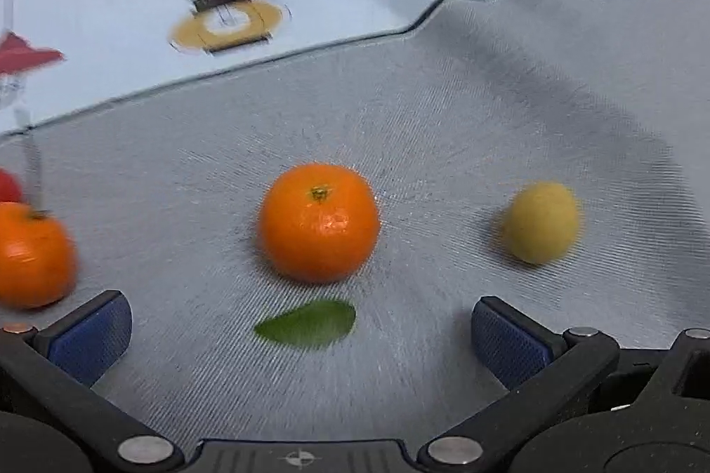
Please compute the straight-line distance between the pale yellow fruit seen at (541,222) and the green leaf seen at (305,323). In m, please. No need to be exact. Tell me briefly.
0.08 m or so.
Grasp planning: width of the mandarin seen at (319,222)? In m, please. No need to be exact. Tell me briefly.
Approximately 0.04 m.
please estimate depth for the pale yellow fruit seen at (541,222)
In m, please. No need to be exact. Answer in a sentence.
That's 0.16 m.
Okay, and how long is the green leaf seen at (305,323)? In m, please. No need to be exact. Tell me briefly.
around 0.03 m
